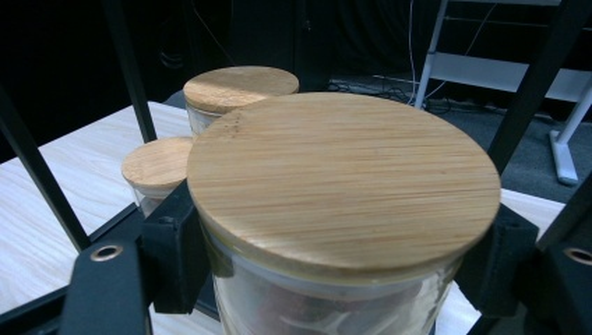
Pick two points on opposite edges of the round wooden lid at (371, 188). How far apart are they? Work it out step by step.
Physical size ≈ 6.8 cm
Edge pixels: (190, 188), (499, 188)
Size in the image = 499 - 190 = 309 px
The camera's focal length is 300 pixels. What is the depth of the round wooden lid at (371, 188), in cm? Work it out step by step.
Depth = focal length * physical size / size in the image = 300 * 6.8 / 309 = 6.6 cm
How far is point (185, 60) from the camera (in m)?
1.573
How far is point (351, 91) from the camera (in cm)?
212.1
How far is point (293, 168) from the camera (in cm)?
7.1
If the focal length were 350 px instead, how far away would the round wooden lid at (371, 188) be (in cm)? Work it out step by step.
Depth = focal length * physical size / size in the image = 350 * 6.8 / 309 = 7.7 cm
